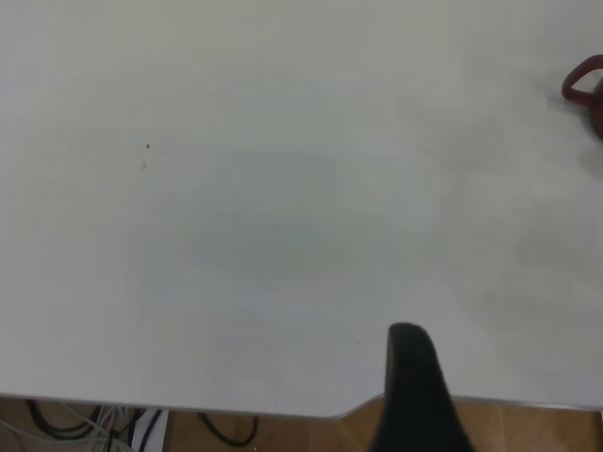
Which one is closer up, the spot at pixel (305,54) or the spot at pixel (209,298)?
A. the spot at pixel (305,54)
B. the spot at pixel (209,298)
B. the spot at pixel (209,298)
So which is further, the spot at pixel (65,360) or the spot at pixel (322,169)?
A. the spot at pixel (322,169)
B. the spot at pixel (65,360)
A. the spot at pixel (322,169)
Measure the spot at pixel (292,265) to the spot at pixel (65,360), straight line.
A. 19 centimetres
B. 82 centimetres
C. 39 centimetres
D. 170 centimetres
A. 19 centimetres
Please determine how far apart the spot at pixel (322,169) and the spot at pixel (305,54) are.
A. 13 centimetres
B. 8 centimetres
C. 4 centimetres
A. 13 centimetres
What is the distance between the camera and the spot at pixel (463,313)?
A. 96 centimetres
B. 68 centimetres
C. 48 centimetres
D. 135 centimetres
C. 48 centimetres
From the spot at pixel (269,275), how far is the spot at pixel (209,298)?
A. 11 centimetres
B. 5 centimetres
B. 5 centimetres
